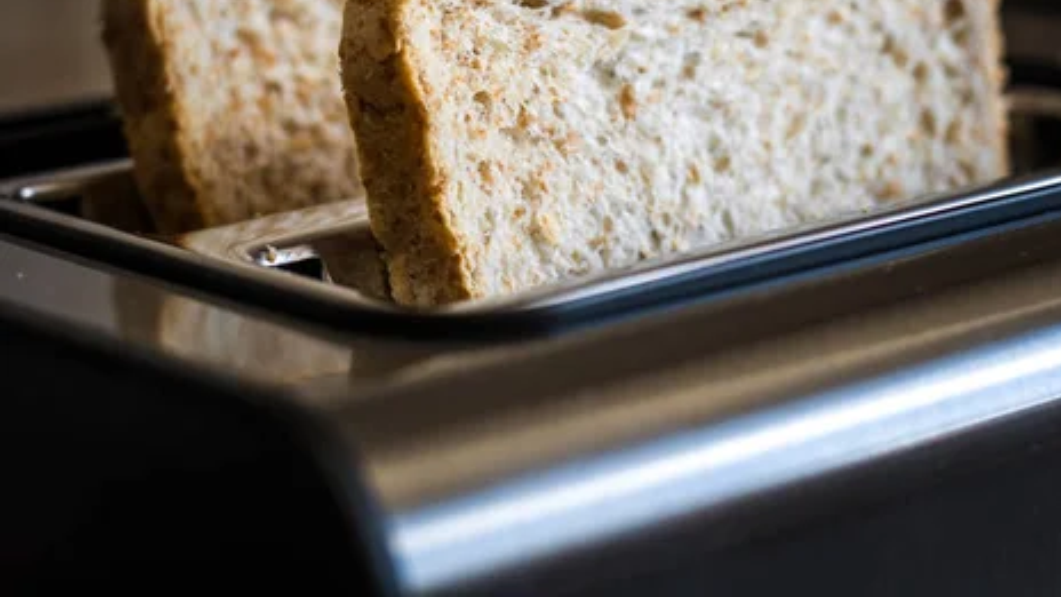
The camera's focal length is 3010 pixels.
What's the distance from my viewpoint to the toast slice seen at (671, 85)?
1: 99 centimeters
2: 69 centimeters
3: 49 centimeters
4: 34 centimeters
3
